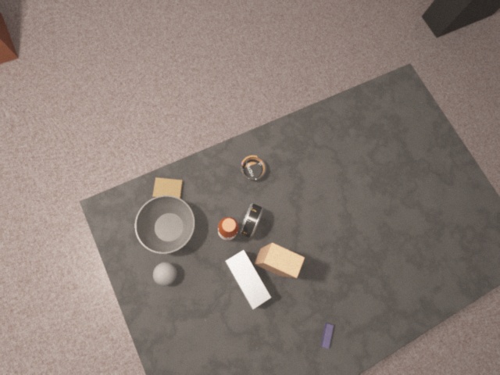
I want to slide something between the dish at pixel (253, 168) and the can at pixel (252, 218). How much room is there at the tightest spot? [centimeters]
~7.0 cm
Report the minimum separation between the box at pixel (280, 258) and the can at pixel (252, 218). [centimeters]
~3.7 cm
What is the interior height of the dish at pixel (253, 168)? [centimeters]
~2.3 cm
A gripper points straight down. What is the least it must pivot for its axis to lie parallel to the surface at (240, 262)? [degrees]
~90 degrees
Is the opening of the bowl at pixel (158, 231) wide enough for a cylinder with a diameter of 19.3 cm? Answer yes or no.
no
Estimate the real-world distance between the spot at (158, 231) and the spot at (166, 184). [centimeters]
~12.5 cm
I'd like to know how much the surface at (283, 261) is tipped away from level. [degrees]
~0 degrees
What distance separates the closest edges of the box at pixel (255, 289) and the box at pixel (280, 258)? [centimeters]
~1.1 cm
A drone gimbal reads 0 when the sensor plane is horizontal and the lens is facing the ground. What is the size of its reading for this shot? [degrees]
~16 degrees
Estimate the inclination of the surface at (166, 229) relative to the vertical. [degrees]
~90 degrees
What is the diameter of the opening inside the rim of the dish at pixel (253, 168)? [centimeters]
~6.2 cm
